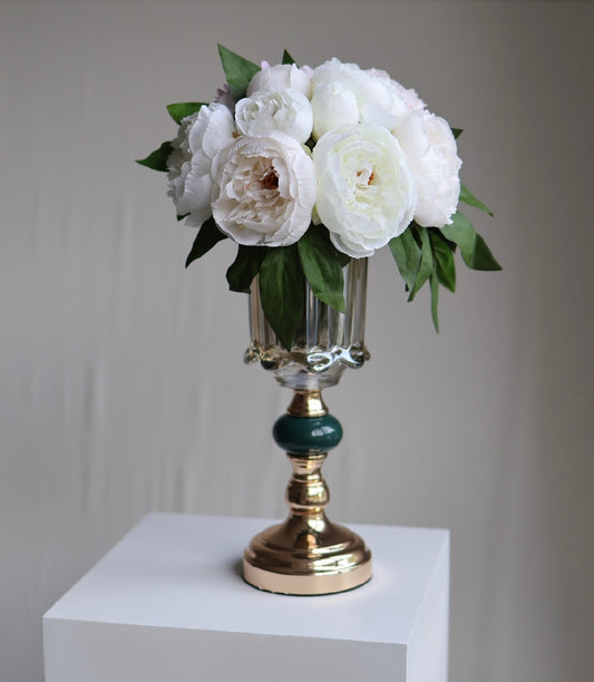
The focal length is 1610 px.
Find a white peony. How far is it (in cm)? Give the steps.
Pixel: (362, 188)
Edges: (356, 125), (370, 254)
Apparent span = sqrt((370 - 356)**2 + (254 - 125)**2) = 130 px
Physical span ~ 11.3 cm
Distance = focal length * physical span / apparent span = 1610 * 11.3 / 130 = 139.9 cm
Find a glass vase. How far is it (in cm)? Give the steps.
Pixel: (310, 442)
Edges: (303, 593), (350, 262)
Apparent span = sqrt((350 - 303)**2 + (593 - 262)**2) = 334 px
Physical span ~ 32.0 cm
Distance = focal length * physical span / apparent span = 1610 * 32.0 / 334 = 154.3 cm
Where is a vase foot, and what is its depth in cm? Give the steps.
Pixel: (307, 558)
Edges: (243, 558), (370, 557)
Apparent span = sqrt((370 - 243)**2 + (558 - 557)**2) = 127 px
Physical span ~ 12.2 cm
Distance = focal length * physical span / apparent span = 1610 * 12.2 / 127 = 154.7 cm
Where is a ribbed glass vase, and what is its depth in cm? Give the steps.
Pixel: (314, 337)
Edges: (264, 368), (364, 304)
Apparent span = sqrt((364 - 264)**2 + (368 - 304)**2) = 119 px
Physical span ~ 11.0 cm
Distance = focal length * physical span / apparent span = 1610 * 11.0 / 119 = 148.8 cm
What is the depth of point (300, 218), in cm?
138.1
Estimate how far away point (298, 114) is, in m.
1.392
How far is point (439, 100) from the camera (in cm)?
201.9
